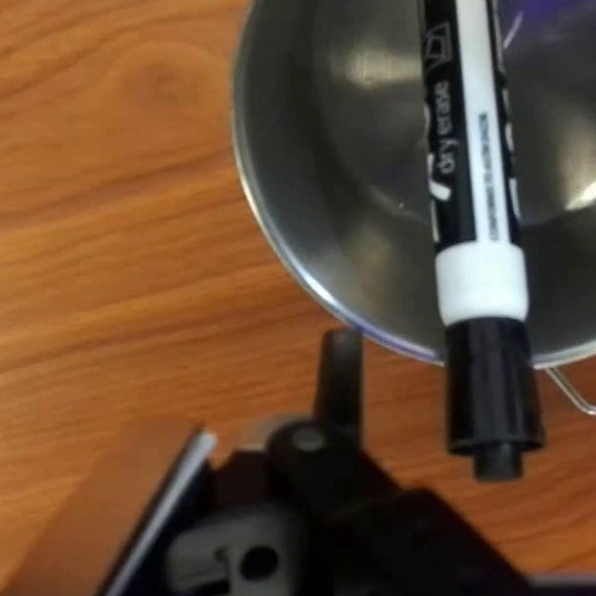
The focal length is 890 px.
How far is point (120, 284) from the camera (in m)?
0.260
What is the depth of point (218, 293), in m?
0.259
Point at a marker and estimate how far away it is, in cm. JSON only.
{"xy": [472, 127], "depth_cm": 18.3}
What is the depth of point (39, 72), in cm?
23.8
